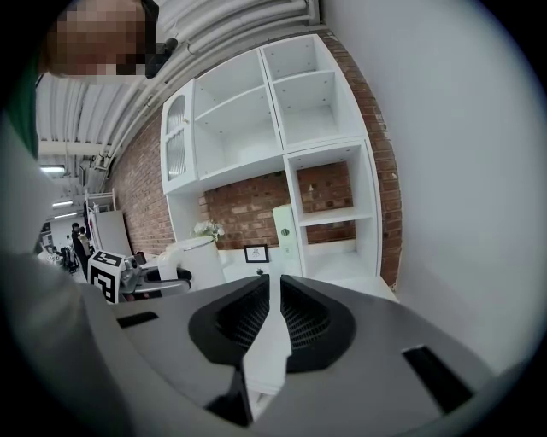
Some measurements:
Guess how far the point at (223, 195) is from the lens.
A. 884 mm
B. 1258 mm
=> A
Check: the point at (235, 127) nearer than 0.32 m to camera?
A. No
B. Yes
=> A
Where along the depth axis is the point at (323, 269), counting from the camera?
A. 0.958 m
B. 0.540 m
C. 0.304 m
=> B
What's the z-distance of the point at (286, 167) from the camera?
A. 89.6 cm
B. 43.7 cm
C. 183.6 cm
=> B
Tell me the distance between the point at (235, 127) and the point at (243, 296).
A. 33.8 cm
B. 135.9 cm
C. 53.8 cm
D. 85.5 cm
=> D
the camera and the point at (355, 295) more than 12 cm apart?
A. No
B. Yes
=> A
